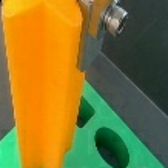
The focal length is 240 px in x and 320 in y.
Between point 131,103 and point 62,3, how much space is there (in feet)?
1.189

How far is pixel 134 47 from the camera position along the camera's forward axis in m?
0.456

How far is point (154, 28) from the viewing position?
421 millimetres

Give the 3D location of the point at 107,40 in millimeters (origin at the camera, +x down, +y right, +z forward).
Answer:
(-65, 45, 492)

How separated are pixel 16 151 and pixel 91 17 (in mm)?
260

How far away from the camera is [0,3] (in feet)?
1.753

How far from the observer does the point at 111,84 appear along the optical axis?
472mm

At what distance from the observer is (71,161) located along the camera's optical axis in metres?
0.343

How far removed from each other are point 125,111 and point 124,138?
0.281 feet

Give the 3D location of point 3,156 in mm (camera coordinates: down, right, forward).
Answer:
(77, -113, 329)

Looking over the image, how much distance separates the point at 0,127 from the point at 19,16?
32.9cm

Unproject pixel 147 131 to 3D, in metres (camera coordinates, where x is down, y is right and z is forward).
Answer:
(0.061, 0.106, 0.434)

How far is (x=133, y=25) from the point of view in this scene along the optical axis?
44.4 cm

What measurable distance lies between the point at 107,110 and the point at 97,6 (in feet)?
0.905

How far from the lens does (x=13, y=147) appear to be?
1.102ft

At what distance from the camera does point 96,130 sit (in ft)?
1.204

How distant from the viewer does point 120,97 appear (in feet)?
1.512
